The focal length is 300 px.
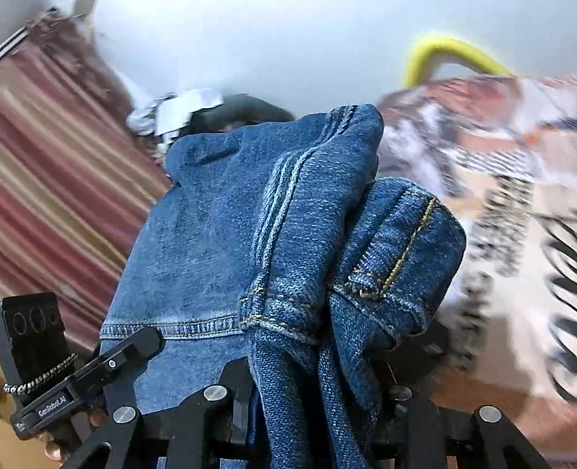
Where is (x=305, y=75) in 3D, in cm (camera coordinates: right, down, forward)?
(7.5, -78.5, 133.0)

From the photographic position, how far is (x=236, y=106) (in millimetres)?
1405

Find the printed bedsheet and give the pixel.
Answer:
(569, 256)

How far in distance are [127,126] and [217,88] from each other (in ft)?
2.154

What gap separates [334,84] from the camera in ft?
4.299

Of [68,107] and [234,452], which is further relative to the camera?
[68,107]

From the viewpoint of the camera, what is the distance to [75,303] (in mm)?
1335

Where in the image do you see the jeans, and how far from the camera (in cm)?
(292, 251), 9.2 cm

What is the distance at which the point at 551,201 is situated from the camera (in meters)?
0.286

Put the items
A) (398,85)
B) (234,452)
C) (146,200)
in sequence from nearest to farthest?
(234,452), (398,85), (146,200)

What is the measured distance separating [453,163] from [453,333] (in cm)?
26.5

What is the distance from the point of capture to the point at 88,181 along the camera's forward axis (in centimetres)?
146.3

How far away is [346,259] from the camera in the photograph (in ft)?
0.294

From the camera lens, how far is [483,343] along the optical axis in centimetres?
23.1

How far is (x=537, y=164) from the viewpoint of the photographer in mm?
318

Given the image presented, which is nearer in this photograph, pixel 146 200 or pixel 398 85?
pixel 398 85

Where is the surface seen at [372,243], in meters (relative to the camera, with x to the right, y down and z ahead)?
(0.026, 0.002, 0.092)

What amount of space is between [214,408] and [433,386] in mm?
275

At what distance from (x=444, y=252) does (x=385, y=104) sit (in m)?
0.520
